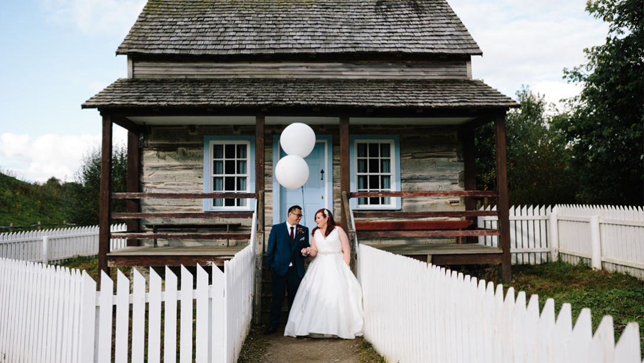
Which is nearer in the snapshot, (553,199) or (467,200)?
(467,200)

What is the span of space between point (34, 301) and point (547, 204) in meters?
23.2

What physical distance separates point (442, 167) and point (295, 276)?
586 cm

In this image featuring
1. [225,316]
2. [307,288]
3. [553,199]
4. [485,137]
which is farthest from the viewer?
[485,137]

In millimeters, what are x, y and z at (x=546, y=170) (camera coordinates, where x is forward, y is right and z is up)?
(26297, 12147, 619)

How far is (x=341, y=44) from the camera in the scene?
1203 cm

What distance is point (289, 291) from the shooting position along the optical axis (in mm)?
7680

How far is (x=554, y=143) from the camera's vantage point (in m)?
25.8

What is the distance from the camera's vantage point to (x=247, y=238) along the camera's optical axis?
31.6 ft

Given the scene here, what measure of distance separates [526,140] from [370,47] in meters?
24.0

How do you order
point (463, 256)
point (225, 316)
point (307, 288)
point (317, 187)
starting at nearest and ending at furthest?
1. point (225, 316)
2. point (307, 288)
3. point (463, 256)
4. point (317, 187)

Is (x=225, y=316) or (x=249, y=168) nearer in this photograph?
(x=225, y=316)

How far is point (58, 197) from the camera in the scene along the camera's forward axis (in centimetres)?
2895

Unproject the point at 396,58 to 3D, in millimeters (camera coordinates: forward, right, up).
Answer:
(12047, 1855, 3048)

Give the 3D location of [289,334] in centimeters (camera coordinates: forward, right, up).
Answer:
(711, -48, -224)

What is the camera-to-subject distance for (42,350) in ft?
17.3

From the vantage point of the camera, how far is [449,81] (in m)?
11.7

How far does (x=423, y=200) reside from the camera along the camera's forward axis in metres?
12.0

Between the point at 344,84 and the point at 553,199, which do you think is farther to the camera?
the point at 553,199

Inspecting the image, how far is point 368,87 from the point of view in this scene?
36.3ft

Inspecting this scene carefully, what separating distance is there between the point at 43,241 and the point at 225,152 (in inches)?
270

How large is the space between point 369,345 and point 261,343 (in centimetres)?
149

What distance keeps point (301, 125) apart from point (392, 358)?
15.2 ft
